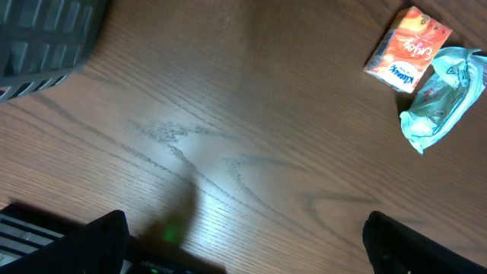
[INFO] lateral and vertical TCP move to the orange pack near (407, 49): 169 millimetres right, 42 millimetres up
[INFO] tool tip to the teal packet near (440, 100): 295 millimetres
